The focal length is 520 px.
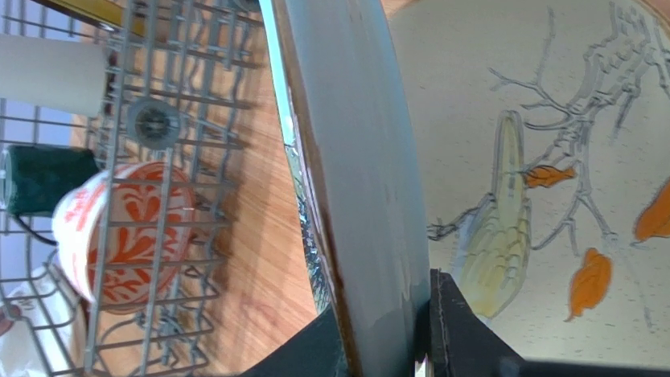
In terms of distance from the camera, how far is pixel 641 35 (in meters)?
0.16

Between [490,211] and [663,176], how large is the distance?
0.07 metres

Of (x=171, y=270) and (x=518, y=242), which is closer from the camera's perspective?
(x=518, y=242)

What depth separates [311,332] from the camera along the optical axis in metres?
0.10

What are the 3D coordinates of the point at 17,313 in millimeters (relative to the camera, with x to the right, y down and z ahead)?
(-406, 164, 708)

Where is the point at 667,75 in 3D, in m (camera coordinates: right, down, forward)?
(0.104, -0.035, 0.152)

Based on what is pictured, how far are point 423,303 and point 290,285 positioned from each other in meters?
0.25

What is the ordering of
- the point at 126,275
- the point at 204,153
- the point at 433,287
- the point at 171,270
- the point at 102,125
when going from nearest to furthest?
the point at 433,287, the point at 126,275, the point at 171,270, the point at 204,153, the point at 102,125

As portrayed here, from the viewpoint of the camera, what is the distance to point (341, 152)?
0.08 m

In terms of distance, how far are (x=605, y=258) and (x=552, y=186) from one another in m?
0.03

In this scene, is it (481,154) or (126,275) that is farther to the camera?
(126,275)

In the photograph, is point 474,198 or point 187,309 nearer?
point 474,198

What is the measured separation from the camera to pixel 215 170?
436mm

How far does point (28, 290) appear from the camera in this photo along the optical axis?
723mm

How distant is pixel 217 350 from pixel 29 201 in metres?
0.34

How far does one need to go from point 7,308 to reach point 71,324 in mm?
96

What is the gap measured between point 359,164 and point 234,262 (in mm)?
340

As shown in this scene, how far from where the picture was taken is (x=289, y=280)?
34.8cm

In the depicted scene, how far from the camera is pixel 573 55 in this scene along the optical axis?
18.4 centimetres

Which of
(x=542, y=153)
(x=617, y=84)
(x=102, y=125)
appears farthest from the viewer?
(x=102, y=125)

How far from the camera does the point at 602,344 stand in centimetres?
16.7

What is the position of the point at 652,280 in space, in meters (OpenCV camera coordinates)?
(0.103, 0.029, 0.154)

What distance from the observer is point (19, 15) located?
2.400 feet
